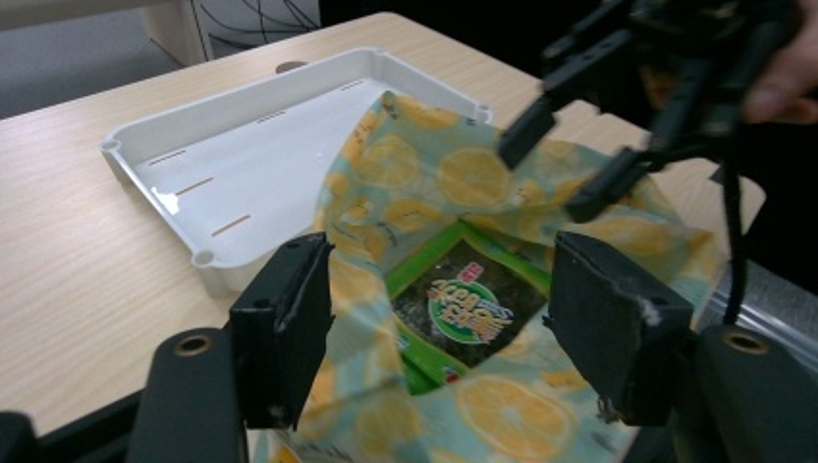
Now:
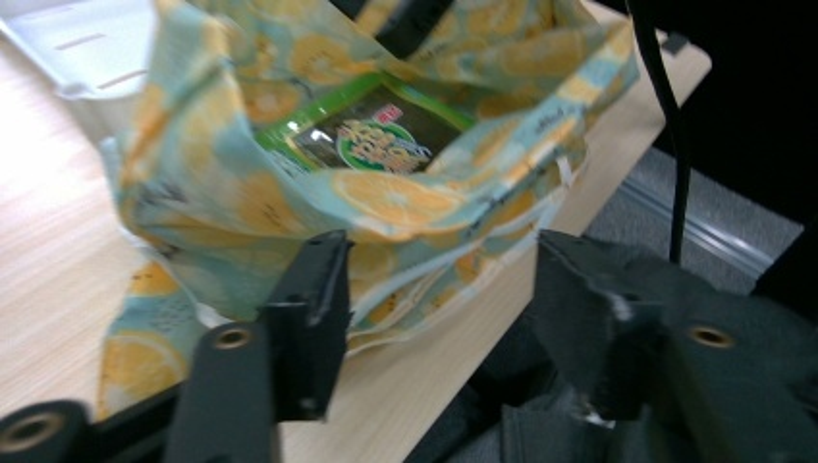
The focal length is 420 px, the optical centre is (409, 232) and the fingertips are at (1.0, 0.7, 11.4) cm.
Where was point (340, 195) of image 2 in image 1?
[469, 426]
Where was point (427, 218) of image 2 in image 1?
[547, 447]
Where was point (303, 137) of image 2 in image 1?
[403, 307]
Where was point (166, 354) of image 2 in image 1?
out of view
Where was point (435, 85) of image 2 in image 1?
[512, 240]
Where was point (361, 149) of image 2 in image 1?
[450, 312]
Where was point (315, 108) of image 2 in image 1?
[407, 269]
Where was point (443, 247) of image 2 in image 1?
out of view
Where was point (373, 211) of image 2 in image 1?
[499, 444]
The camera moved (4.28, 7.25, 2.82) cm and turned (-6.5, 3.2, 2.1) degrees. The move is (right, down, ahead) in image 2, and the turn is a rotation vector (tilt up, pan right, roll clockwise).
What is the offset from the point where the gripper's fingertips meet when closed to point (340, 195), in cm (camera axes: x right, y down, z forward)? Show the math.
Match in image 1: (469, 426)
Lens distortion: small
With the camera's turn undone = (469, 426) rotated by (6.5, -3.2, -2.1) degrees = (449, 368)
Disparity in y = 368 - 195 = 173 px
Pixels from centre = 368 - 232 = 136 px
Depth = (focal length * move down - pixels from centre * move ahead) / disparity = (420 * 7.25 - 136 * 2.82) / 173 = (3045 - 383.52) / 173 = 2661.48 / 173 = 15.4 cm
Right of the camera = (x - centre x) * depth / focal length = (340 - 409) * 15.4 / 420 = -2.5 cm
Down from the camera = (y - centre y) * depth / focal length = (195 - 232) * 15.4 / 420 = -1.4 cm
From the fingertips = (right, down, depth) - fingertips = (-2.5, -1.4, 15.4) - (1.0, 0.7, 11.4) = (-3.5, -2.1, 4.0) cm
Would closing now pinch that exact spot? no
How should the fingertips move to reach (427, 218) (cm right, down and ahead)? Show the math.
Match in image 1: (547, 447)
Lens distortion: small
With the camera's turn undone = (547, 447) rotated by (6.5, -3.2, -2.1) degrees = (522, 383)
Disparity in y = 383 - 218 = 165 px
Pixels from centre = 383 - 232 = 151 px
Depth = (focal length * move down - pixels from centre * move ahead) / disparity = (420 * 7.25 - 151 * 2.82) / 165 = (3045 - 425.82) / 165 = 2619.18 / 165 = 15.9 cm
Right of the camera = (x - centre x) * depth / focal length = (427 - 409) * 15.9 / 420 = 0.7 cm
Down from the camera = (y - centre y) * depth / focal length = (218 - 232) * 15.9 / 420 = -0.5 cm
From the fingertips = (right, down, depth) - fingertips = (0.7, -0.5, 15.9) - (1.0, 0.7, 11.4) = (-0.3, -1.2, 4.5) cm
Would closing now pinch that exact spot? no
